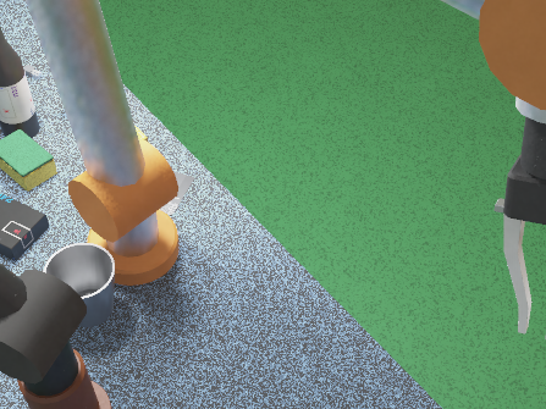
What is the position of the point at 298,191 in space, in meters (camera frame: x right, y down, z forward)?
(0.080, -0.041, 2.386)

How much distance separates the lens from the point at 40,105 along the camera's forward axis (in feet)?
4.384

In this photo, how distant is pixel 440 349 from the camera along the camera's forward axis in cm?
202.5

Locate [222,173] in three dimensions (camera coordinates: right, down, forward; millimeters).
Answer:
(-157, -95, 2425)

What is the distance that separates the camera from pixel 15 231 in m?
1.117

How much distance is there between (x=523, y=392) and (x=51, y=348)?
65.00 inches

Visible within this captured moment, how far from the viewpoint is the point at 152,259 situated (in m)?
1.084

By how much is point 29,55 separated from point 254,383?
78.1cm

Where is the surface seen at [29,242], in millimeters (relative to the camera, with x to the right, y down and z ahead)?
(-354, 56, 1131)

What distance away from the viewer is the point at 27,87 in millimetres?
1228

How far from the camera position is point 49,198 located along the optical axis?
119.9 cm

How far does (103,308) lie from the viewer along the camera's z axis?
102.3 centimetres

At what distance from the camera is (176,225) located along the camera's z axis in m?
1.171

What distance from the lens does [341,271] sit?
2.187 metres
